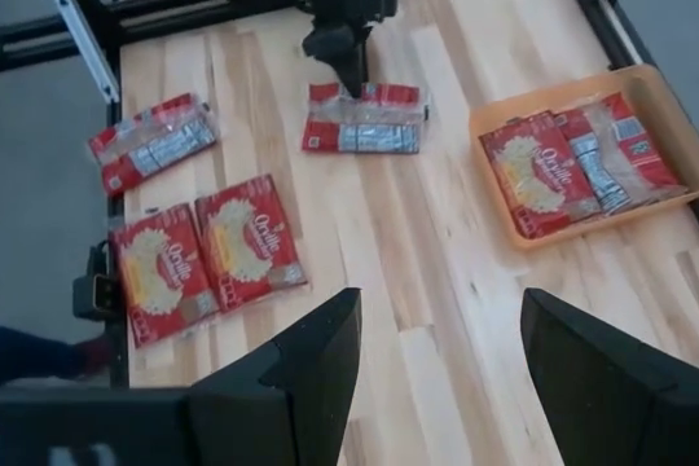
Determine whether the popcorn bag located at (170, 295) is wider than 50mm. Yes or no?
yes
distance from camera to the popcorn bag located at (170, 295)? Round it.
Approximately 50cm.
